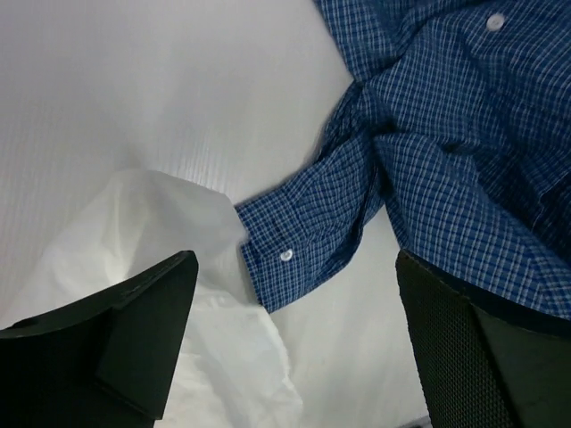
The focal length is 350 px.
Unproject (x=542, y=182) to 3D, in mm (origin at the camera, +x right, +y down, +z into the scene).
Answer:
(207, -26, 283)

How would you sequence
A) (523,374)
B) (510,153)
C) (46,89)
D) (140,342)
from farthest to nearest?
(510,153)
(46,89)
(140,342)
(523,374)

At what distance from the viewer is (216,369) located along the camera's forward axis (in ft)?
1.025

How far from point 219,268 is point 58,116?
165mm

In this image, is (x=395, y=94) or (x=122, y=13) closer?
(x=122, y=13)

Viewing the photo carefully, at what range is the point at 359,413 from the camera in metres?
0.493

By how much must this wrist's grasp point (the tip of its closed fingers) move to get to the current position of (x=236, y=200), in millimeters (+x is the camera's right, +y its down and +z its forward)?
(-47, -32, 152)

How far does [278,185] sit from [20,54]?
0.660ft

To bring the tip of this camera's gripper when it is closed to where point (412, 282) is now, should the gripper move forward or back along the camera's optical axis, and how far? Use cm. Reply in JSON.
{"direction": "back", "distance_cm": 2.1}

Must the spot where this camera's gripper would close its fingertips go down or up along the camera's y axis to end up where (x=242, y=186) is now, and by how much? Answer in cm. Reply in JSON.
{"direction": "up", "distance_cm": 4.3}

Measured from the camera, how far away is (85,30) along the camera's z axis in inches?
8.37

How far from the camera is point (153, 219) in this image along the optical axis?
0.866 feet

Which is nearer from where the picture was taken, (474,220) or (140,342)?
(140,342)

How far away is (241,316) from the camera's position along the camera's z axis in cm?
31.7

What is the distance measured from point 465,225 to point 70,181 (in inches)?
11.71

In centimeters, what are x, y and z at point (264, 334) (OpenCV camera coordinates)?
(-2.5, 11.7, 33.9)

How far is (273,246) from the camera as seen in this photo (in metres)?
0.315

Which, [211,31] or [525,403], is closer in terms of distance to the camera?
[525,403]

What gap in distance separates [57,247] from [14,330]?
0.627 feet

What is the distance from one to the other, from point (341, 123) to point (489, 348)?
0.953 feet

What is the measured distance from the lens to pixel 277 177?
0.320m

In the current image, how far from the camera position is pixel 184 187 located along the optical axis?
0.272 metres

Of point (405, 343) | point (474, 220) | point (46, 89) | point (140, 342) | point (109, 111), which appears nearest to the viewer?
point (140, 342)

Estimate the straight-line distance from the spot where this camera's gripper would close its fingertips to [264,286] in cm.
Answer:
17.8

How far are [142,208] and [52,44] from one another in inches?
4.51

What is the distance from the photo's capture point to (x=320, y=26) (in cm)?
30.8

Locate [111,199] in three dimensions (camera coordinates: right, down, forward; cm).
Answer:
(-12.5, -1.1, 24.4)
